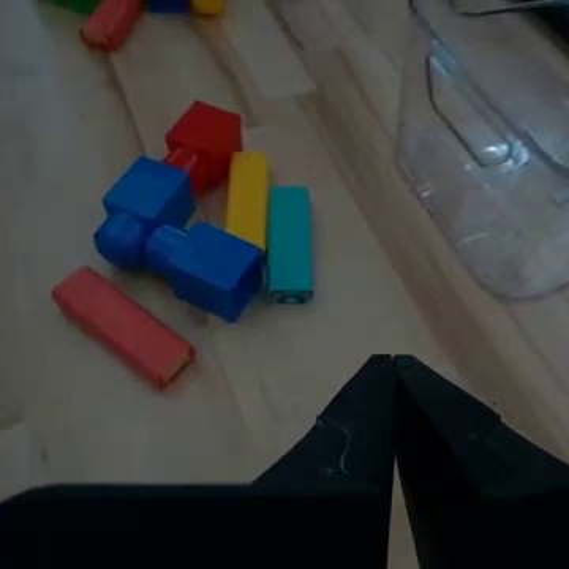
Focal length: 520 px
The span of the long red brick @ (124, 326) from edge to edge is 26 millimetres.
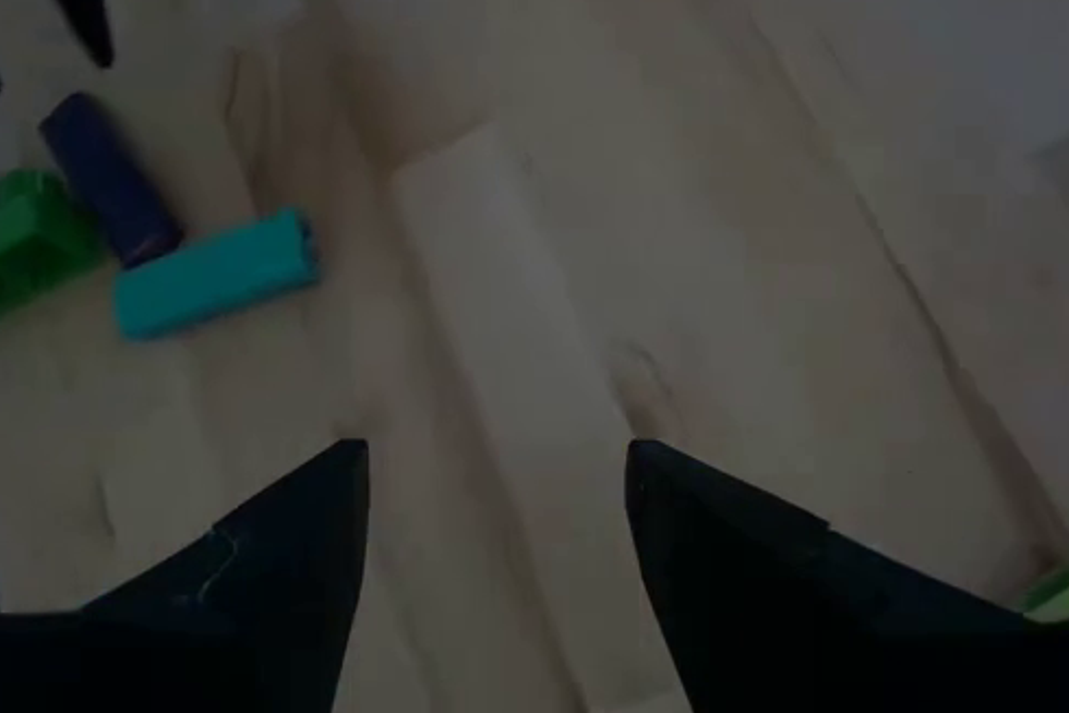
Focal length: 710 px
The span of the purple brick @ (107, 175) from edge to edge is 27 millimetres.
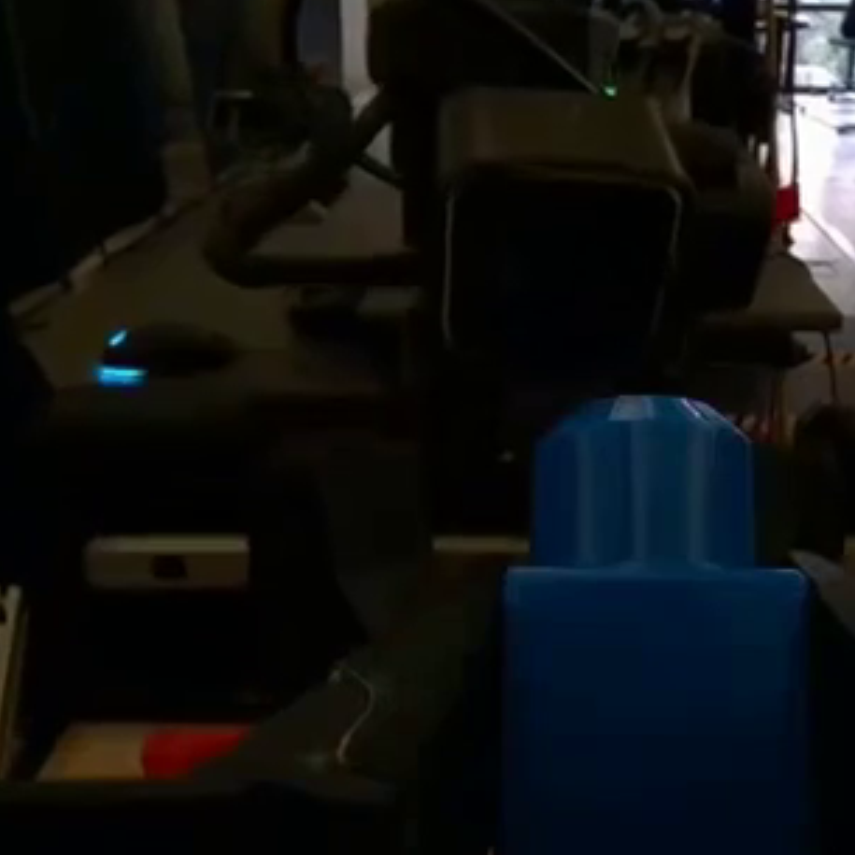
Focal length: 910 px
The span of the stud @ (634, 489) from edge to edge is 23 millimetres.
